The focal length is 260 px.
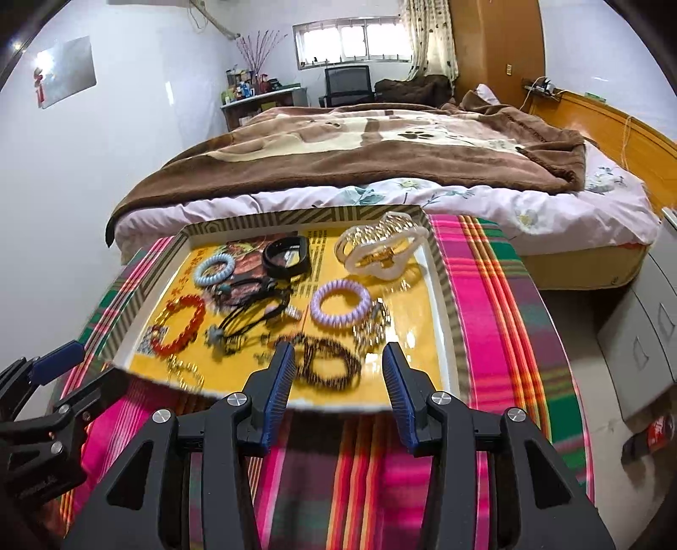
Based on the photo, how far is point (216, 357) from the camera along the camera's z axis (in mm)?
206

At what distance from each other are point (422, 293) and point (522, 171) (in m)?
0.676

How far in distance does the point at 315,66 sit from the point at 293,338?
9.224ft

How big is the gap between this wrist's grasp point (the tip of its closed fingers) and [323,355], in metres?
0.074

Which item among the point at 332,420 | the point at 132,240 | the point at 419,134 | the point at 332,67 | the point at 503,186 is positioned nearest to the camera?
the point at 332,420

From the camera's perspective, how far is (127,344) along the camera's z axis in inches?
8.51

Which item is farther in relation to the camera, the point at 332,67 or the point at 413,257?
the point at 332,67

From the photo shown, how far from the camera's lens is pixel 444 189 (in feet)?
1.571

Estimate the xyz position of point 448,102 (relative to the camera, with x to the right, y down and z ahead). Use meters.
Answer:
(0.991, -1.610, 1.732)

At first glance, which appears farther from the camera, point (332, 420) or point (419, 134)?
point (419, 134)

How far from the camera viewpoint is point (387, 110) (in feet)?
4.456

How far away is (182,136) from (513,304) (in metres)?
2.166

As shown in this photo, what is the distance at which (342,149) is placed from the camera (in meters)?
0.723

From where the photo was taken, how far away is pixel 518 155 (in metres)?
0.709

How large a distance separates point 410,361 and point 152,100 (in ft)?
6.681

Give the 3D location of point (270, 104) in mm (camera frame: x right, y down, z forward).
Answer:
(-632, -1713, 2001)

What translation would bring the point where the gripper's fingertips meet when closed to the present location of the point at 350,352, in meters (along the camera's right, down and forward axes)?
(0.009, 0.017, 0.069)

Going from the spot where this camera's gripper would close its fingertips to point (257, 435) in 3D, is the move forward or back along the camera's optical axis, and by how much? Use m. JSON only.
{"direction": "back", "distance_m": 0.063}

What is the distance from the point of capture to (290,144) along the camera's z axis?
805mm

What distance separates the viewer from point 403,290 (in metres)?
0.240

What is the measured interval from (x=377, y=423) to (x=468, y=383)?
0.067m

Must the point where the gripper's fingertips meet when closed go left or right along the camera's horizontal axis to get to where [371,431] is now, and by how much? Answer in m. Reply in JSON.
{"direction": "right", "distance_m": 0.022}

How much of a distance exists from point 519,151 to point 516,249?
0.609 meters

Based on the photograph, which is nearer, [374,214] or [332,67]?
[374,214]

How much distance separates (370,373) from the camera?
185 millimetres

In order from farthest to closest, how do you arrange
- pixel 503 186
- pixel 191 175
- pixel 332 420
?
pixel 191 175, pixel 503 186, pixel 332 420

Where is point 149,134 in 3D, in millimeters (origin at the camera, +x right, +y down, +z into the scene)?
(-1225, -982, 1163)
